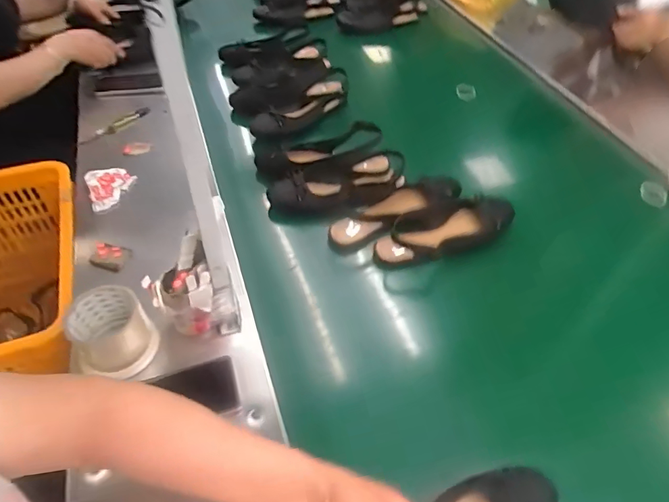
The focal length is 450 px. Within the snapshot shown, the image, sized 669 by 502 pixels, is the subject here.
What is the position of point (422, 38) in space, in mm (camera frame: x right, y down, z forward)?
(285, -685, 1459)

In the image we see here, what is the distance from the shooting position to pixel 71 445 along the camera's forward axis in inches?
13.42

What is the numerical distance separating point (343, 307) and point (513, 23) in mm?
1099

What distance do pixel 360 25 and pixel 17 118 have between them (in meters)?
1.025

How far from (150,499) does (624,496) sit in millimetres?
1253

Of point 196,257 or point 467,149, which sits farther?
point 467,149

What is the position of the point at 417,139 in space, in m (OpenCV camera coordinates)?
(0.321, -0.430, 1.735)

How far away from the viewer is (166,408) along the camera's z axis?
37.8 cm

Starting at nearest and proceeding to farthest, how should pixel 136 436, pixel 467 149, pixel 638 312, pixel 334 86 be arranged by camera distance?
pixel 136 436 < pixel 334 86 < pixel 638 312 < pixel 467 149

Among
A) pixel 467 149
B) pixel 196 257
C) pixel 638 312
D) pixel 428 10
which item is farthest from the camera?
pixel 467 149

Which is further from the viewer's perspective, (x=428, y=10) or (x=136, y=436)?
(x=428, y=10)

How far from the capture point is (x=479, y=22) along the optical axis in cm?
154.8

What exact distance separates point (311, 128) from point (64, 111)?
70.0 cm

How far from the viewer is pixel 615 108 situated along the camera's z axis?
1324mm

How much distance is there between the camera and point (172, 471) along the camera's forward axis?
35.9cm

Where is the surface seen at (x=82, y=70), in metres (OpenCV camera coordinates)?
(-0.622, -0.444, 1.112)

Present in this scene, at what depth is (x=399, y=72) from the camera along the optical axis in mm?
1564

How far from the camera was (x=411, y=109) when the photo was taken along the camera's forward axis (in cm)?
165.8

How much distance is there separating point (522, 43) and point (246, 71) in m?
0.912

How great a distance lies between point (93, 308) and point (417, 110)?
4.458 ft

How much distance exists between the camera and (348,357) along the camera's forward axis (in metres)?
1.454

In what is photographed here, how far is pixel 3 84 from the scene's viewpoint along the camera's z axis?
90.8 centimetres

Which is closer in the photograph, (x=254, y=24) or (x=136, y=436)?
(x=136, y=436)
